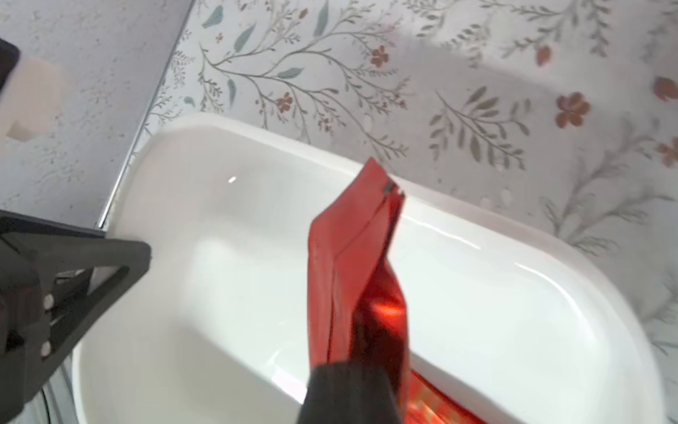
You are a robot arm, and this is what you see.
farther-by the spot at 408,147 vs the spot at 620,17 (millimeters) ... 73
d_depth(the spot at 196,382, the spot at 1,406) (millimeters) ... 100
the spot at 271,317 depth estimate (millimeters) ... 295
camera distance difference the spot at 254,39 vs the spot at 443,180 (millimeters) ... 133
